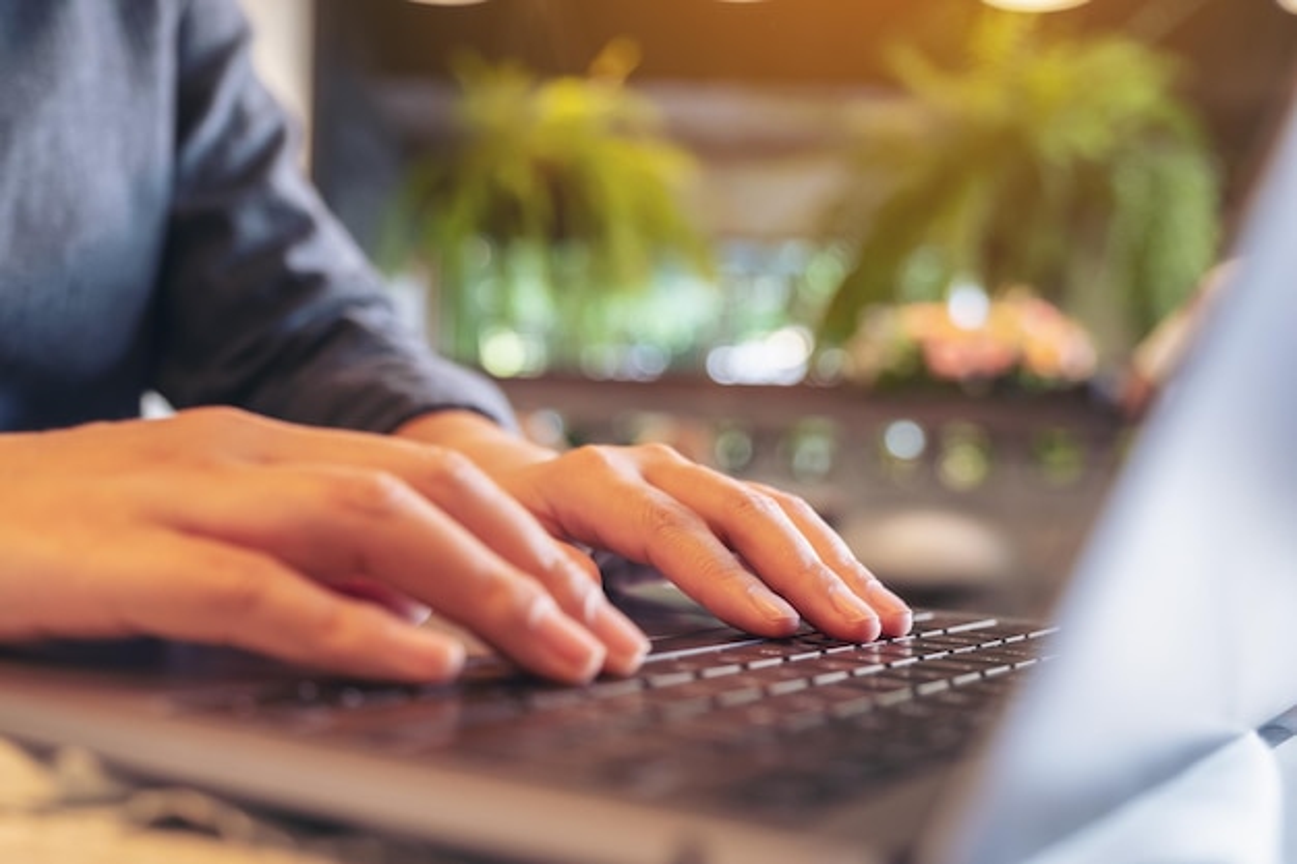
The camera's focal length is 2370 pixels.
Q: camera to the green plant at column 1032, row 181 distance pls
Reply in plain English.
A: It's 11.7 ft away.
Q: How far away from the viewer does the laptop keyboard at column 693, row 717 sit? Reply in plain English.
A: Depth: 1.8 ft.
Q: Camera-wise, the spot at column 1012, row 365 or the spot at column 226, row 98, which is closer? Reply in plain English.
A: the spot at column 226, row 98
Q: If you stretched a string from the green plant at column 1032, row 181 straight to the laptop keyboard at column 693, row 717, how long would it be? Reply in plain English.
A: approx 10.1 ft
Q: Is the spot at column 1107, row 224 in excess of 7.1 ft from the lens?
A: yes
